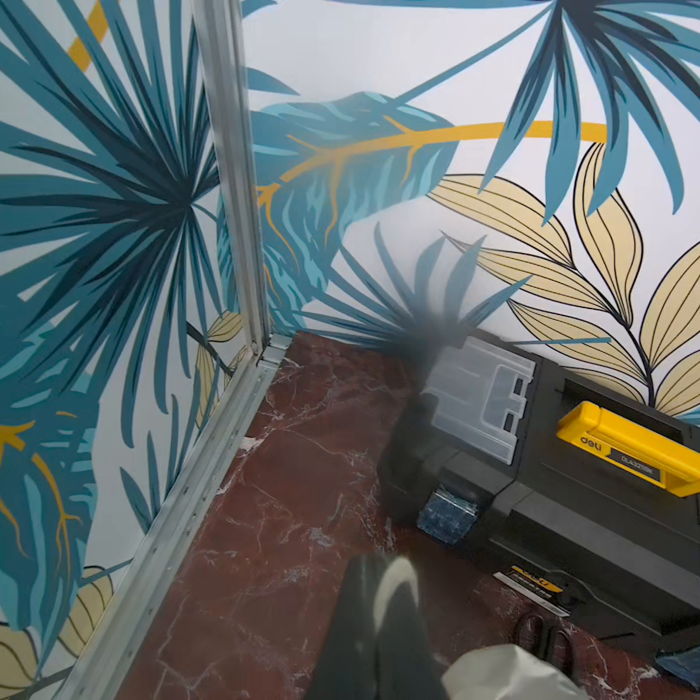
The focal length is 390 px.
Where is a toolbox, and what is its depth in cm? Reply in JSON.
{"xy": [658, 533], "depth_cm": 34.4}
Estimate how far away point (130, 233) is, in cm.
34.6
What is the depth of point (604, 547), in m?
0.338
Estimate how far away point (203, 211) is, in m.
0.453
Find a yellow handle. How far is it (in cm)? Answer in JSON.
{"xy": [635, 448], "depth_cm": 34.3}
